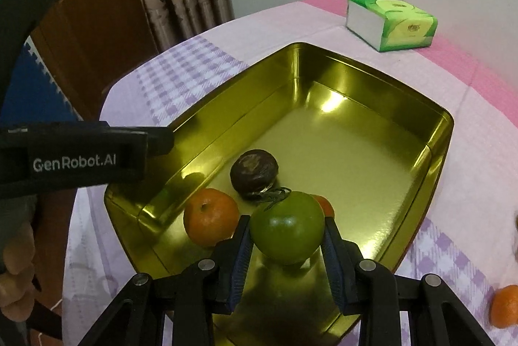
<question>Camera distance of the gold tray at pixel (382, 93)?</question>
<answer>approximately 19.0 centimeters</answer>
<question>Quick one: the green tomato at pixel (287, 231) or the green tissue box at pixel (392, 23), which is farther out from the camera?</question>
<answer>the green tissue box</answer>
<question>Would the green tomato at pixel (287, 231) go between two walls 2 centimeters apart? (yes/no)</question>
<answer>no</answer>
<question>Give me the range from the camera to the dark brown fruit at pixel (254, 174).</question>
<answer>approximately 15.9 centimeters</answer>
